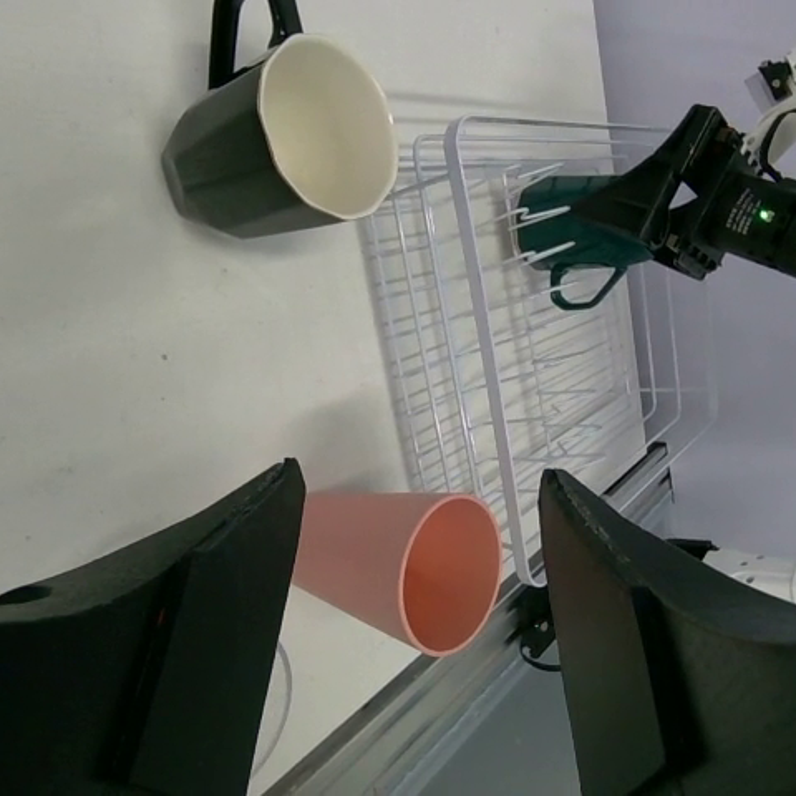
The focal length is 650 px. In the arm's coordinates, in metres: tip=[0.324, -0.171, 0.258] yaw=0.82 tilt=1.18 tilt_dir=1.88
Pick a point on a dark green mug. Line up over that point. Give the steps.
Dark green mug: pixel (597, 247)
Spot straight below the gripper: (37, 453)
Offset right in the picture ~ 0.383 m
Offset up in the picture ~ 0.174 m
Picture right, in the arm's axes = (cos(yaw), sin(yaw)) = (cos(0.82), sin(0.82)) = (0.682, 0.731)
Picture up, in the arm's axes = (-sin(yaw), cos(yaw)) = (-0.731, 0.682)
Move = offset right * picture right + offset up * picture up = 0.383 * (0.682, 0.731) + 0.174 * (-0.731, 0.682) = (0.134, 0.399) m
Goal = tip + move = (0.324, -0.171) + (0.134, 0.399) = (0.458, 0.228) m
Distance to move = sqrt(0.134**2 + 0.399**2) = 0.421 m
Lined up to begin with (within 0.02 m)? 0.421 >= 0.02, so no
